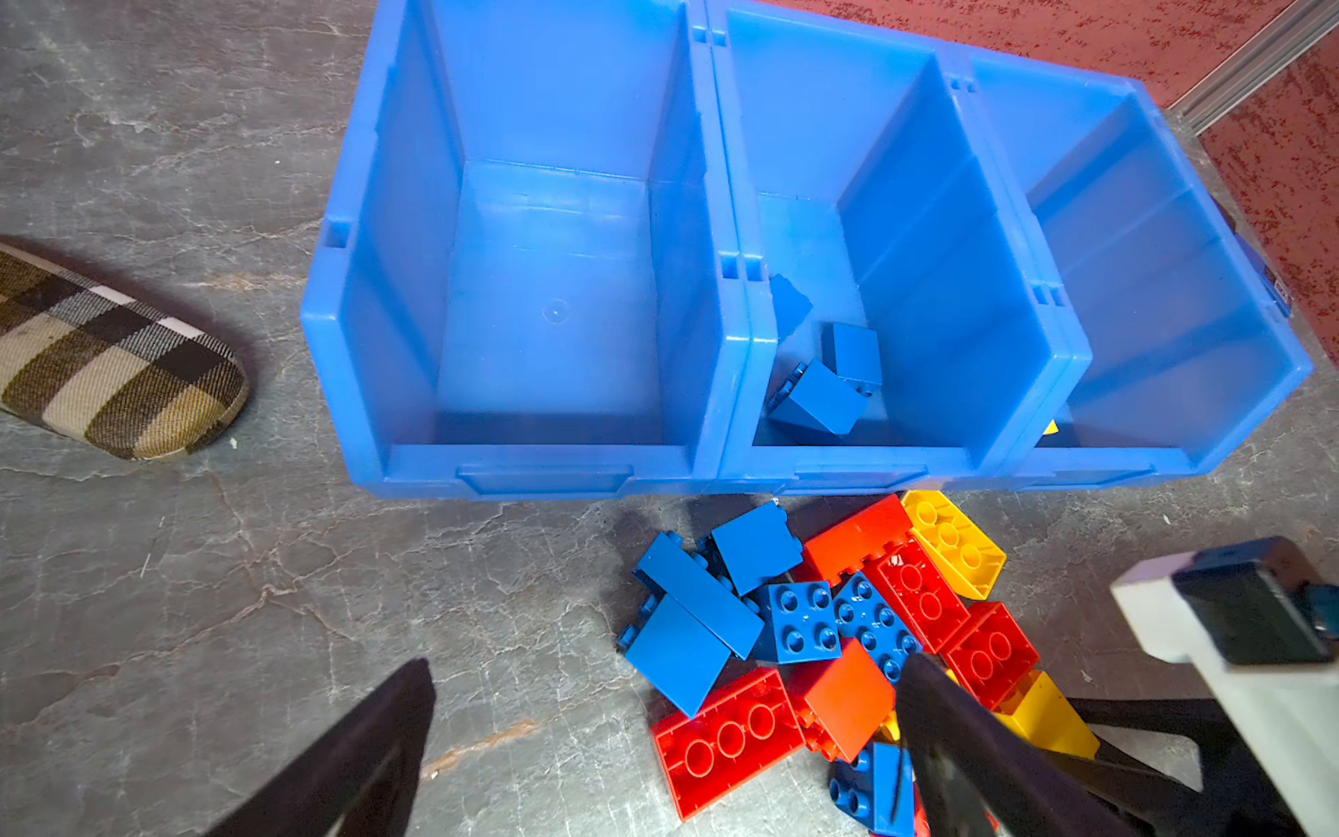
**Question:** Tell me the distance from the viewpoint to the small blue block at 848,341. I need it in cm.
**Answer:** Around 30.8 centimetres.

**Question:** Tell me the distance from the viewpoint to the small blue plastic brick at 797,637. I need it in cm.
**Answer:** Around 21.4 centimetres.

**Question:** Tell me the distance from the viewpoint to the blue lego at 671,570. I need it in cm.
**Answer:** Around 22.1 centimetres.

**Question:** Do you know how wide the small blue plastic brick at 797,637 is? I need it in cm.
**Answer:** Around 3.4 centimetres.

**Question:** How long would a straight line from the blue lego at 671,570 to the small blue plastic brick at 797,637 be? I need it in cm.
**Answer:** Around 6.3 centimetres.

